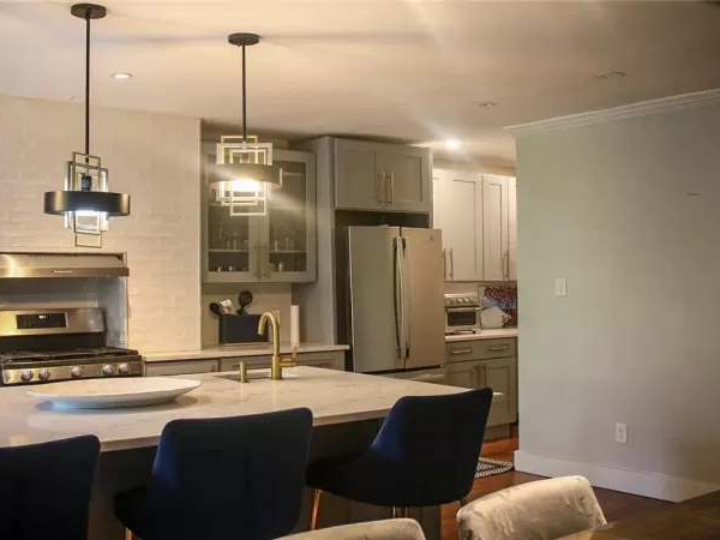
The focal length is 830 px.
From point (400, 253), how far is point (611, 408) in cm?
180

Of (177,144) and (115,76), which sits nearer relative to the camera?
(115,76)

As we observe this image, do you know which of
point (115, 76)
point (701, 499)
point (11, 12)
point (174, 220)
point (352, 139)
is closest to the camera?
point (701, 499)

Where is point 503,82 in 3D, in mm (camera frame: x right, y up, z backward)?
(743, 974, -4337)

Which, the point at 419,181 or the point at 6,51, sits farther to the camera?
the point at 419,181

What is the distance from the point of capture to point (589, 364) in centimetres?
518

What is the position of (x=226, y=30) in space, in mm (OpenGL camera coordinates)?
(-548, 981, -3380)

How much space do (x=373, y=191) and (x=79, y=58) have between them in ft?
8.80

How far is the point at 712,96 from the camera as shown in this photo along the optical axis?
459 cm

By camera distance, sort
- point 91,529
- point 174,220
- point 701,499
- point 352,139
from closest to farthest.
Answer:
1. point 701,499
2. point 91,529
3. point 174,220
4. point 352,139

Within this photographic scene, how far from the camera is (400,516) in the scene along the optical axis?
2.82 m

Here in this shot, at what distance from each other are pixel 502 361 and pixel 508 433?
0.58 metres

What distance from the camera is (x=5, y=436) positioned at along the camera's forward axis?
2183 mm

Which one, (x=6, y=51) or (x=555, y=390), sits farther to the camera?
(x=555, y=390)

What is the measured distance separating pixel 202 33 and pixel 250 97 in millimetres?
1197

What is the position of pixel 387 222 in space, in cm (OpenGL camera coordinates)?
(21, 37, -656)

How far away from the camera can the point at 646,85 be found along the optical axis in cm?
445

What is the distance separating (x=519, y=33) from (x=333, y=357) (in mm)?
2783

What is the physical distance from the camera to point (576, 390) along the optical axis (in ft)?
17.2

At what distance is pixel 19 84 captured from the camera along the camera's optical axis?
420cm

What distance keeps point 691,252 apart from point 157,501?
3552 millimetres

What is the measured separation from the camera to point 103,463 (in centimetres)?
251

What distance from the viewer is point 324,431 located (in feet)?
9.87
